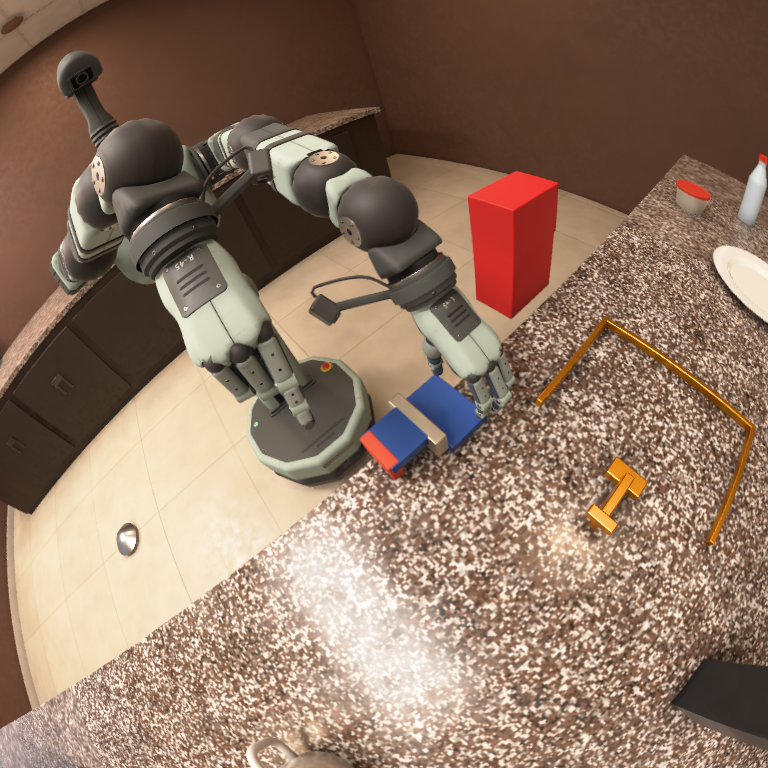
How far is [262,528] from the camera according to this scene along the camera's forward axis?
1286mm

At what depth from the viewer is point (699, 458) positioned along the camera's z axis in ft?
0.92

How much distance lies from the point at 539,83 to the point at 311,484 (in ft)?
10.14

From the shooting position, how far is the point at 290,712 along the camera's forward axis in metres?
0.23

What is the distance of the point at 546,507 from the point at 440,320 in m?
0.23

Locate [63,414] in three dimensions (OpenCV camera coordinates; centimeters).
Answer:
(-229.7, 21.9, 164.2)

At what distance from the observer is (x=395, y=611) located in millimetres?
291

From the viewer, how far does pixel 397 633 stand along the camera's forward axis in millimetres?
277

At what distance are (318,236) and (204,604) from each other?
2454 mm

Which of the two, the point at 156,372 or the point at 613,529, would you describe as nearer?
the point at 613,529

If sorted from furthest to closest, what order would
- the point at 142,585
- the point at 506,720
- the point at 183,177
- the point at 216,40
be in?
the point at 216,40
the point at 142,585
the point at 506,720
the point at 183,177

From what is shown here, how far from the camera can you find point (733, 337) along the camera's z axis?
0.34 m

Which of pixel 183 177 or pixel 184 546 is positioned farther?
pixel 184 546

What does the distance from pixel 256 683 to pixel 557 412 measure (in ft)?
1.59

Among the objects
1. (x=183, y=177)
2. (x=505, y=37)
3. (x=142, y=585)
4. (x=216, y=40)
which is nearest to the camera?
(x=183, y=177)

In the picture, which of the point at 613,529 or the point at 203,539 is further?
the point at 203,539

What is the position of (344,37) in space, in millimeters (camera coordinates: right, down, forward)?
(-415, -3641, 2193)

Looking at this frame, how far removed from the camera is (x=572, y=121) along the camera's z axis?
5.650ft

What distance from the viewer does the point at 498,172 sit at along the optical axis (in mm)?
2665

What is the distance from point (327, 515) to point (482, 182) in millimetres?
3106

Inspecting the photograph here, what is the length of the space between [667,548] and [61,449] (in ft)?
10.39

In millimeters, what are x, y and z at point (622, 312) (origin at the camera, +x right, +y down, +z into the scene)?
(371, -111, 427)

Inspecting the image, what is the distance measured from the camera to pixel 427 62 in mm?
2154
